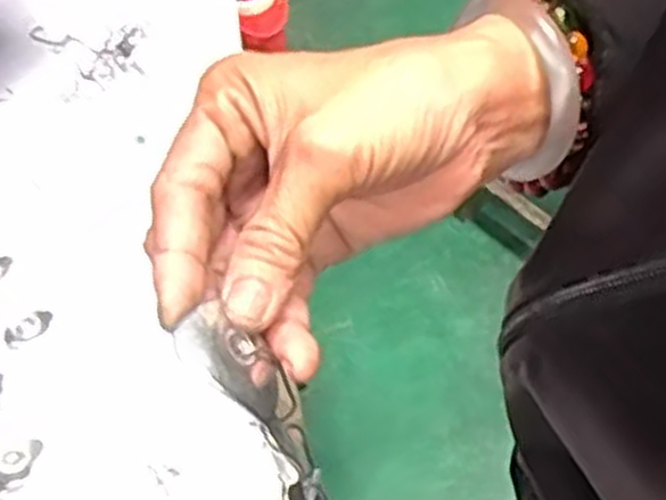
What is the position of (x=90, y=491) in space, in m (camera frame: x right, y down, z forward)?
(-0.146, 0.145, 0.551)

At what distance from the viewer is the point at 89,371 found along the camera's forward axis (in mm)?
608

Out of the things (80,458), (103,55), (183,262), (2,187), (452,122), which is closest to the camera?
(183,262)

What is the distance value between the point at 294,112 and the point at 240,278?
5.0cm

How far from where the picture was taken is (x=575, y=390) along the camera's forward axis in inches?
10.15

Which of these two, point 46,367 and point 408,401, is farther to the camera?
point 408,401

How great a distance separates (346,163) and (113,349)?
408mm

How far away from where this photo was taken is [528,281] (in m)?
0.283

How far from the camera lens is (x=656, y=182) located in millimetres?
261

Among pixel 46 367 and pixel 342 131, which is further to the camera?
pixel 46 367

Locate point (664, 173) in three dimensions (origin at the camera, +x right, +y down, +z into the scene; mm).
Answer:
(96, -22, 260)

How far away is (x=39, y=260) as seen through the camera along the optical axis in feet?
2.185

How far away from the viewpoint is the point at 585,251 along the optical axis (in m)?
0.266

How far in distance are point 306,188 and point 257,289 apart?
31 millimetres

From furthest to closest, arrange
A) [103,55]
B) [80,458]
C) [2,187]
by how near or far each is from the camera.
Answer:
[103,55] > [2,187] > [80,458]

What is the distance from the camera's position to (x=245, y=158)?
272 millimetres

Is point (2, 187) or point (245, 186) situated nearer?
point (245, 186)

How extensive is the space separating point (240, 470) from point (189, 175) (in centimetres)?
33.6

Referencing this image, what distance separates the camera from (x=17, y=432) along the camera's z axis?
0.579 metres

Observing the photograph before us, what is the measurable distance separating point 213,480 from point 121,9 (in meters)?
0.465

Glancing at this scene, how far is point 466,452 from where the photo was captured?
4.450 ft

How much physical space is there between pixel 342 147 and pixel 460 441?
1.173 meters

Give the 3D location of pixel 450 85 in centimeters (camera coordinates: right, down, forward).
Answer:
(3.5, -4.8, 26.7)
